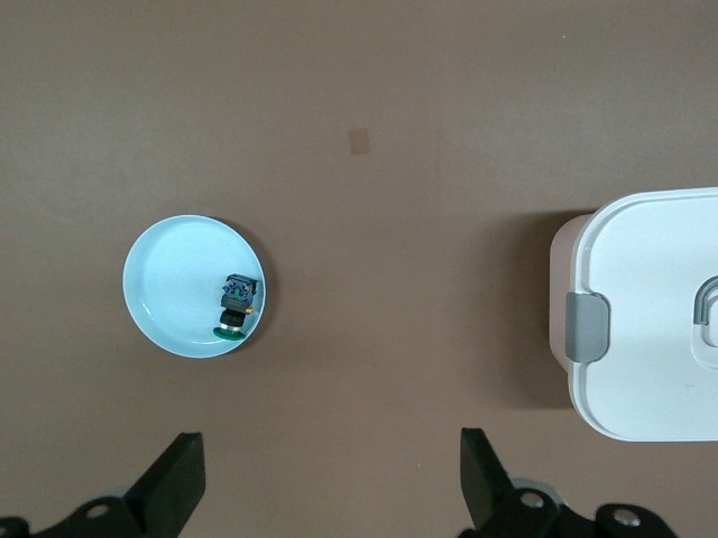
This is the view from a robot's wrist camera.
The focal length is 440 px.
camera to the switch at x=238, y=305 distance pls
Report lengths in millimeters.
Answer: Depth: 537 mm.
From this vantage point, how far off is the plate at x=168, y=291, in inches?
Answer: Roughly 22.5 in.
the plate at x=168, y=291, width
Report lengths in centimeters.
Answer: Something like 18.7 cm.
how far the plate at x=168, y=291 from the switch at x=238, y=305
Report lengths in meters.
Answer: Roughly 0.109 m.
